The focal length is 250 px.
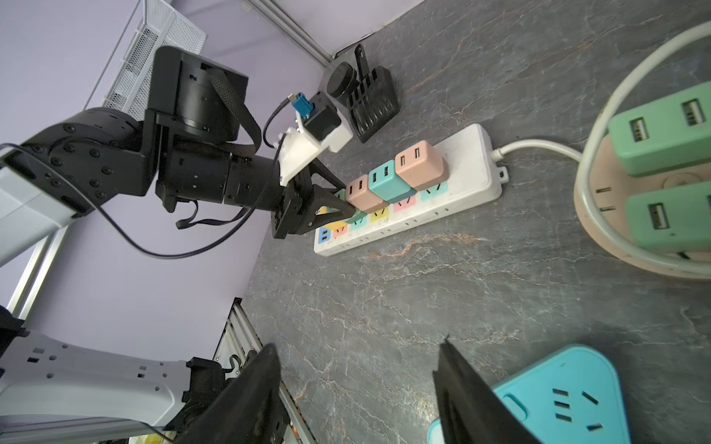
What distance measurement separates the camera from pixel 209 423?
0.208 ft

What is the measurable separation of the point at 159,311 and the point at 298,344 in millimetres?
427

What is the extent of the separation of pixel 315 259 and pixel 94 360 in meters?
0.323

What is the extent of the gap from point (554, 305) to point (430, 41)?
404 mm

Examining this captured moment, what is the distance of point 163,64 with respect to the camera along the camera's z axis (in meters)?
0.198

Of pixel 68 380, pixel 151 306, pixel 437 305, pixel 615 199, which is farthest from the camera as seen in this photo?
pixel 151 306

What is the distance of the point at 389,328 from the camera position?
31.2 cm

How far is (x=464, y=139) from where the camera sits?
27.7cm

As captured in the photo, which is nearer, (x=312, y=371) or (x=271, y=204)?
(x=271, y=204)

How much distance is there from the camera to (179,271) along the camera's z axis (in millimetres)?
635

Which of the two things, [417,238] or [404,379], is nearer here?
[404,379]

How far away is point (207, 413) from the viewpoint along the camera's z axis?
66 mm

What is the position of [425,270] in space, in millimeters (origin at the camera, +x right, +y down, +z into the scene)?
(83, 53, 299)

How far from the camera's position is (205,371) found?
425mm

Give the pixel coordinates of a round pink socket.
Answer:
(657,180)

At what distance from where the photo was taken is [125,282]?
0.581 meters

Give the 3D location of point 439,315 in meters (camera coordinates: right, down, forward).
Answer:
(0.089, 0.093, 0.272)

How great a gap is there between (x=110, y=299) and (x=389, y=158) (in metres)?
0.681
